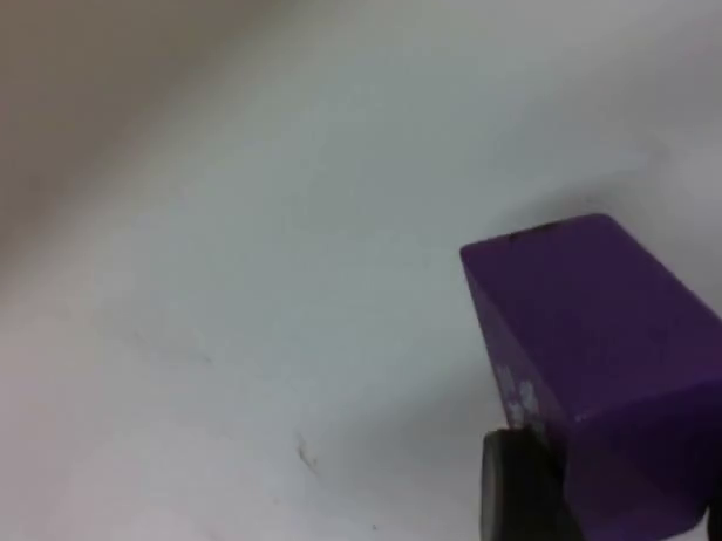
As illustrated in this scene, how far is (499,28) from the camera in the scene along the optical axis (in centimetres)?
18.5

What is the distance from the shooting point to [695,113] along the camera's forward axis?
0.594 feet

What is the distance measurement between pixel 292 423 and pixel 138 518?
0.139 ft

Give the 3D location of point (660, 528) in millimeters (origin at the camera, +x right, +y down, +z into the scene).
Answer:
(50, 44, 120)

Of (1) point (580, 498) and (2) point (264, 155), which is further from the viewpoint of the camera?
(2) point (264, 155)

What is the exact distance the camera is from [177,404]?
0.173m

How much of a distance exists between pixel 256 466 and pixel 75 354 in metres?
0.052

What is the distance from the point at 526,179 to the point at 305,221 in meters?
0.056

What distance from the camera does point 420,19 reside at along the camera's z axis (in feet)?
0.610

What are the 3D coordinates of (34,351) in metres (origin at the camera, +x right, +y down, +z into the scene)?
(-0.080, 0.020, 0.175)

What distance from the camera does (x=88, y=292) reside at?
177 mm

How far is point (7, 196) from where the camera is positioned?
0.181m

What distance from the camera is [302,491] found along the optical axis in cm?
16.9

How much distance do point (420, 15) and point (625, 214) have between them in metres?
0.072

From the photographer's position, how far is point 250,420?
0.564ft

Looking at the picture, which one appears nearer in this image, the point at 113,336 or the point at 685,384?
the point at 685,384

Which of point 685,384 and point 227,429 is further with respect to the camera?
point 227,429

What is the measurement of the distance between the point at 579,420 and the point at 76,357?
4.96 inches

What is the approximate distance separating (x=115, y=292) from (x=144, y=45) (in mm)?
64

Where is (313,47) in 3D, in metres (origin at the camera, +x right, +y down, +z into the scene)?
(-0.012, -0.057, 0.185)

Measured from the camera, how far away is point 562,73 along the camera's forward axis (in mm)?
183
